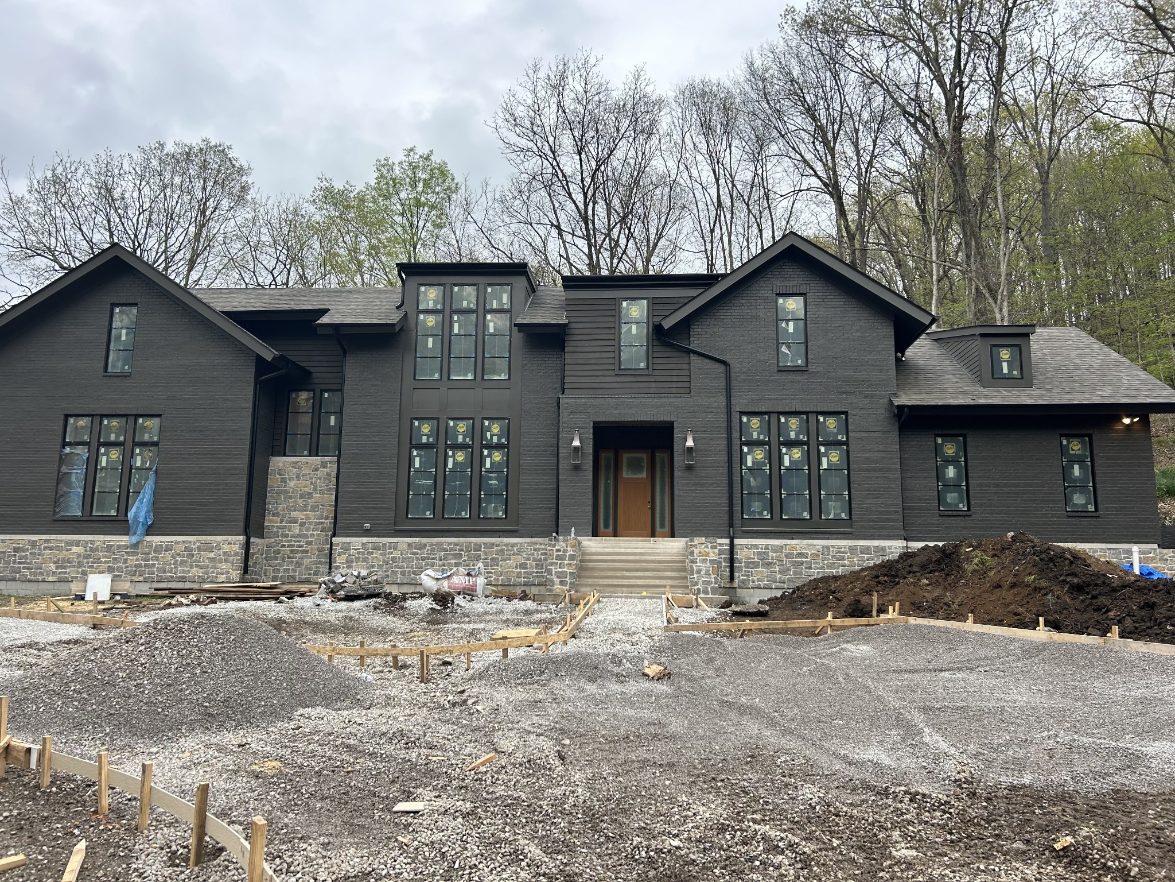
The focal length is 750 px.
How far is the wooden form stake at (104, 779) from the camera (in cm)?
410.9
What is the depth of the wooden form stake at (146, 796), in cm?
389.8
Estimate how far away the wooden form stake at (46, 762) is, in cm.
449.6
